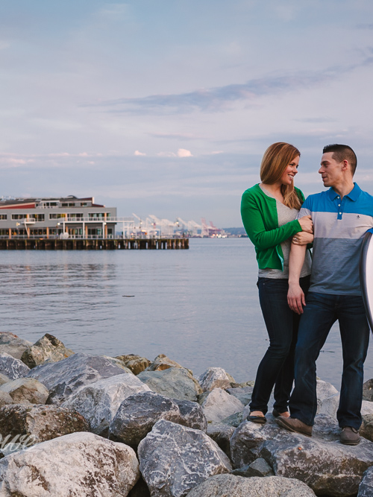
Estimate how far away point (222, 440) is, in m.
4.785
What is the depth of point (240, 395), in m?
6.430
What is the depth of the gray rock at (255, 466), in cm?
407.4
